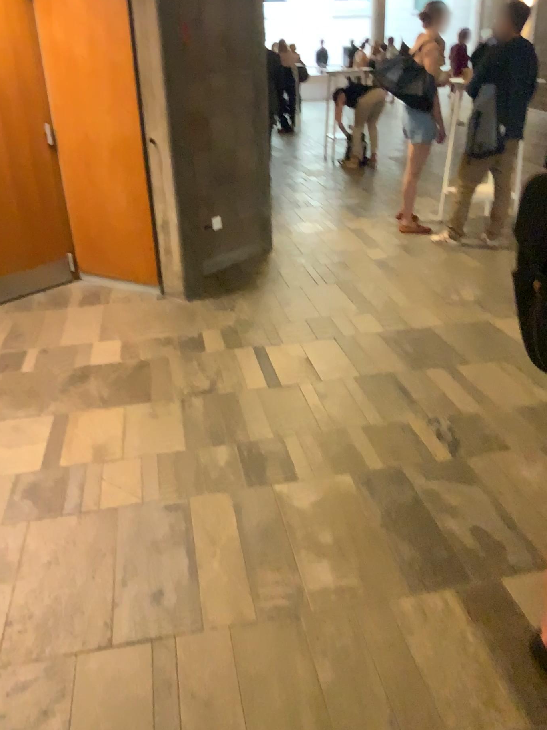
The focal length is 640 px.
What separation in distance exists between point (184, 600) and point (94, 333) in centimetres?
226

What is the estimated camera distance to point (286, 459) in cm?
258

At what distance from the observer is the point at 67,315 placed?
409 cm

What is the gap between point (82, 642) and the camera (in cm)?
179

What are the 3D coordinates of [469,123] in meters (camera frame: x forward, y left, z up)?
(4.61, -1.42, 1.75)

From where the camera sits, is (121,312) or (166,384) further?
(121,312)

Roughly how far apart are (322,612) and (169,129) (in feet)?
9.97

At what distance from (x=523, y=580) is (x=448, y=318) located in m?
2.17

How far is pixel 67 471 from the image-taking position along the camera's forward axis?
253 centimetres

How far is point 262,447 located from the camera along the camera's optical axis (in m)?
2.66

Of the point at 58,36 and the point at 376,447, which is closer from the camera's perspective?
the point at 376,447

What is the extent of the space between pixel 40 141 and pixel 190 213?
1.08 m

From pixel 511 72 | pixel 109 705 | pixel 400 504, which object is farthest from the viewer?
pixel 511 72

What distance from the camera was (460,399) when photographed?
298cm

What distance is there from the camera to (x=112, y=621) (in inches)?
72.9

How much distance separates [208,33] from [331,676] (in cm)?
390

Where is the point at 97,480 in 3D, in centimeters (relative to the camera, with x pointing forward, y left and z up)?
(247, 68, -45)

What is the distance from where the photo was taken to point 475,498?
232 centimetres

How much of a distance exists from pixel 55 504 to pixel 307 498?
920 mm

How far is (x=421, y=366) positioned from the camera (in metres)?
3.32

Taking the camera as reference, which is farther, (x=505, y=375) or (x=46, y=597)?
(x=505, y=375)

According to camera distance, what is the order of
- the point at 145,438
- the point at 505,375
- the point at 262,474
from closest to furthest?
1. the point at 262,474
2. the point at 145,438
3. the point at 505,375

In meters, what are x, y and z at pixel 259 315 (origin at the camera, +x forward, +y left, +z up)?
(4.05, 0.09, 0.31)
